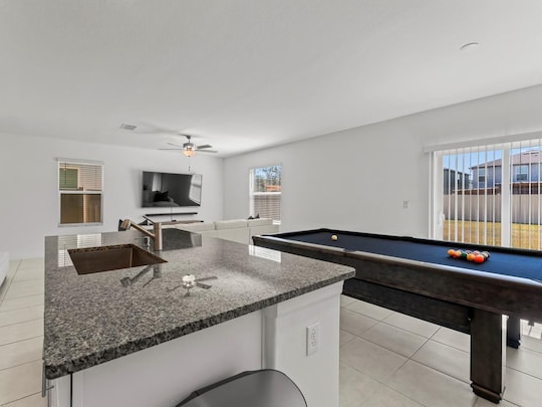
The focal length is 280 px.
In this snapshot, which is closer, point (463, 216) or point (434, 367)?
point (434, 367)

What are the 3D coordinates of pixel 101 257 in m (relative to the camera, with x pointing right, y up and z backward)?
(-1.15, -0.37, -1.82)

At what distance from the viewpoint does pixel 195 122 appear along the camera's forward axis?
4.43m

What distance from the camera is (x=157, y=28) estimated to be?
6.72 feet

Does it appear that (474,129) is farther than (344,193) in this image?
No

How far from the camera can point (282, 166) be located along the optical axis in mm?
6362

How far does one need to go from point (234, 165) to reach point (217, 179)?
71 cm

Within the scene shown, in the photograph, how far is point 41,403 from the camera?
161cm

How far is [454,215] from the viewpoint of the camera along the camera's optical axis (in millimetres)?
3875

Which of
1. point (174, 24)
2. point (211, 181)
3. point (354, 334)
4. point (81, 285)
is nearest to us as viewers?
point (81, 285)

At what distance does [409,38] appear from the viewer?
2237 mm

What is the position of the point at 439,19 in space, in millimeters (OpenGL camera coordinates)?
(1189, 1306, -2015)

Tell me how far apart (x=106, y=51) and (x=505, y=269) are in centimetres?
351

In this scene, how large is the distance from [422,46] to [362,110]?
63.7 inches

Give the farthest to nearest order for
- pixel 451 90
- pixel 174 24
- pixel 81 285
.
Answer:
pixel 451 90 → pixel 174 24 → pixel 81 285

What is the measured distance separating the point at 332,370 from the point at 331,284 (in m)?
0.38

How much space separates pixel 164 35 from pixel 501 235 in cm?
420

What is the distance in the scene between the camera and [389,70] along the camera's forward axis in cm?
278

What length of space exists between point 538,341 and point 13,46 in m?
5.15

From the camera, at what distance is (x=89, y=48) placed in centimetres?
226

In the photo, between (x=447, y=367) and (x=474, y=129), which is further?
(x=474, y=129)

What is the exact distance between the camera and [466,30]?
84.6 inches

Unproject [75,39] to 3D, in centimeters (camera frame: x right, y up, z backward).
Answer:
(-156, 130, -213)
